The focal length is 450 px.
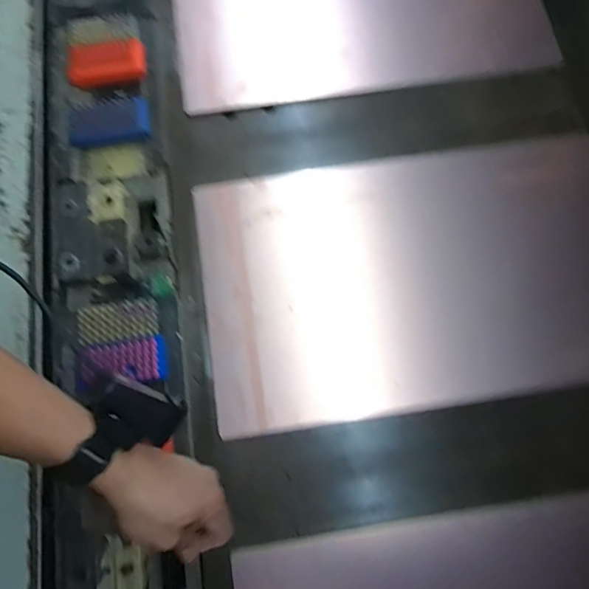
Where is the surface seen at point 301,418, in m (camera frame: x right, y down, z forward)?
(0.009, 0.154, 0.566)

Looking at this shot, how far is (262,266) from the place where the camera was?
24.82 inches

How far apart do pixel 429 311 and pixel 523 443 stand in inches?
7.93

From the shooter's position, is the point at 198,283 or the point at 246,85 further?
the point at 246,85

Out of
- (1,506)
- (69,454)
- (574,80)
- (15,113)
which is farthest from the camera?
(574,80)

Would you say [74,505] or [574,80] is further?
[574,80]

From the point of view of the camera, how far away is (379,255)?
0.631 metres

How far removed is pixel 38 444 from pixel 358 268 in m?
0.433

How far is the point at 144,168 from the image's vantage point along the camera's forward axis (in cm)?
70.1

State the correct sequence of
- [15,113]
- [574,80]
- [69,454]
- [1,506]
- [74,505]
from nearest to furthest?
[69,454], [1,506], [74,505], [15,113], [574,80]

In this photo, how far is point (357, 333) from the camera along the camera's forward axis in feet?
1.989

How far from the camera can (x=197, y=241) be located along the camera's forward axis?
2.112 ft

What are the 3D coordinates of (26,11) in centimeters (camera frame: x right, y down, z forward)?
(-39.8, -42.0, 67.4)

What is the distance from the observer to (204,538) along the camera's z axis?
1.391ft

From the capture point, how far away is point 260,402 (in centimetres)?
57.7

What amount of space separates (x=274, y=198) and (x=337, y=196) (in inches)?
3.54

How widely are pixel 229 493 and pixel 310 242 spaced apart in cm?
33.8

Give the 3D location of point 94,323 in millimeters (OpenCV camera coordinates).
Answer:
(-263, 38, 597)

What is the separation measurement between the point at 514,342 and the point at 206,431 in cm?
40.2

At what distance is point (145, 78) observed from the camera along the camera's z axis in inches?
28.14

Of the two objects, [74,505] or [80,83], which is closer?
[74,505]

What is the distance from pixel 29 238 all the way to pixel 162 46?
1.214ft

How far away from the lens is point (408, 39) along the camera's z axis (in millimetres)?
757
